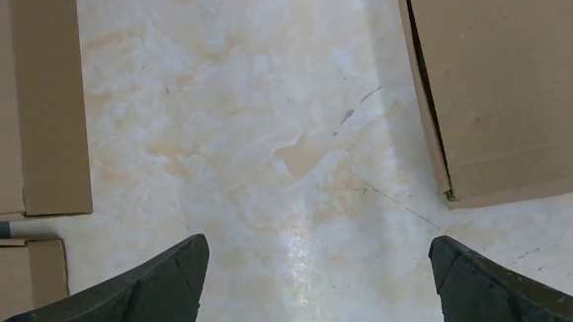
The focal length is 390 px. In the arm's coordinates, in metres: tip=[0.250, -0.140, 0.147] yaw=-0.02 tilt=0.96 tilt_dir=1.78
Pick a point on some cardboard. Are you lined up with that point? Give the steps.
Cardboard: at (34, 282)
Going straight down, the gripper lands at: (384, 233)
Offset right in the image ≈ -0.307 m
Offset up in the image ≈ -0.045 m
Image right, in the arm's axes = (cos(yaw), sin(yaw)) = (cos(-0.02), sin(-0.02)) = (1.000, -0.020)
Image up, in the arm's axes = (-sin(yaw), cos(yaw)) = (0.020, 1.000)
Move = offset right × image right + offset up × image up = -0.307 × (1.000, -0.020) + (-0.045) × (0.020, 1.000) = (-0.308, -0.039) m
Goal = tip + move = (0.250, -0.140) + (-0.308, -0.039) = (-0.058, -0.179) m
Length of the move = √((-0.308)² + (-0.039)²) = 0.310 m
Lined up (within 0.02 m)? 0.310 ≥ 0.02, so no
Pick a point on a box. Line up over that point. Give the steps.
Box: at (44, 169)
Going straight down, the gripper lands at: (384, 233)
Offset right in the image ≈ -0.272 m
Offset up in the image ≈ 0.054 m
Image right, in the arm's axes = (cos(yaw), sin(yaw)) = (cos(-0.02), sin(-0.02)) = (1.000, -0.020)
Image up, in the arm's axes = (-sin(yaw), cos(yaw)) = (0.020, 1.000)
Move = offset right × image right + offset up × image up = -0.272 × (1.000, -0.020) + 0.054 × (0.020, 1.000) = (-0.271, 0.059) m
Goal = tip + move = (0.250, -0.140) + (-0.271, 0.059) = (-0.021, -0.081) m
Length of the move = √((-0.271)² + 0.059²) = 0.277 m
Lined up to begin with (within 0.02 m)? 0.277 ≥ 0.02, so no
